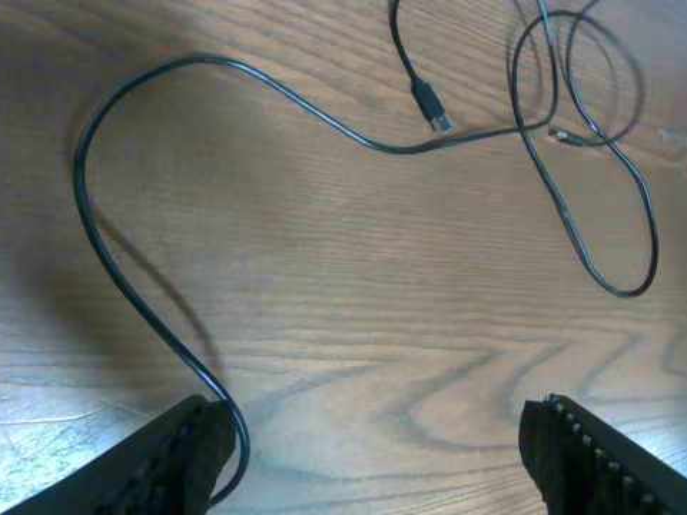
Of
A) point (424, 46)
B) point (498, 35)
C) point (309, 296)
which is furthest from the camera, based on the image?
point (498, 35)

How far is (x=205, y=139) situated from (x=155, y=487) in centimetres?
23.8

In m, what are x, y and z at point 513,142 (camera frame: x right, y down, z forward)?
(0.148, -0.101, 0.395)

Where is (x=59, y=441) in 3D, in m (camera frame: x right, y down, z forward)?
(-0.138, 0.089, 0.235)

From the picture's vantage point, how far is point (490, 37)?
396mm

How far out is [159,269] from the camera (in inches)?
10.34

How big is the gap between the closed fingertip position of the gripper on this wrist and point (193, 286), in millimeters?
197

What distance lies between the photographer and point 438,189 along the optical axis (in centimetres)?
35.3

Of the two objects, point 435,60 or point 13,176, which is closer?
point 13,176

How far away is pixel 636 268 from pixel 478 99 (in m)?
0.249

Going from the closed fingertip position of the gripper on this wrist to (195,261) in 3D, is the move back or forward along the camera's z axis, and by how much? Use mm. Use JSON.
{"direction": "forward", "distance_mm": 176}

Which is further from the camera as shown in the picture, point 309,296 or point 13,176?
point 309,296

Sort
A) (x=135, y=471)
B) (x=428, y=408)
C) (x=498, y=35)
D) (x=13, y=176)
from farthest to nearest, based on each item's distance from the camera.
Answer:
1. (x=498, y=35)
2. (x=428, y=408)
3. (x=13, y=176)
4. (x=135, y=471)

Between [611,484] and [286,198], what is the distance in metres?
0.256

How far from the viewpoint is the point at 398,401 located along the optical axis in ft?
1.047

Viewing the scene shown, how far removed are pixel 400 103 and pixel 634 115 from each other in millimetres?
313

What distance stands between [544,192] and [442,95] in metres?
0.131

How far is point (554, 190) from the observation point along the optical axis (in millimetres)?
411

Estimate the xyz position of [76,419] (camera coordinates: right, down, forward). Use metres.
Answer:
(-0.132, 0.080, 0.239)

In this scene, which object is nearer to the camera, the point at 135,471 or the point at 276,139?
the point at 135,471

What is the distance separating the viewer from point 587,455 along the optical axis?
72 mm

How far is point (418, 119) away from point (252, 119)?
0.423 ft

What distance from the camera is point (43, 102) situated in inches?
9.75

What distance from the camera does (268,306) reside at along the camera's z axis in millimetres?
287

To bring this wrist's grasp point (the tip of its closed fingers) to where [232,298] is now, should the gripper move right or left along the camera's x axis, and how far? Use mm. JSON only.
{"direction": "left", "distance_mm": 71}

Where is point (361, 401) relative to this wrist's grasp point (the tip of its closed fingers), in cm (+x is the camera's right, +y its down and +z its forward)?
(0.6, 6.1, 21.2)

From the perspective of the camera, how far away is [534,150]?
40.5 centimetres
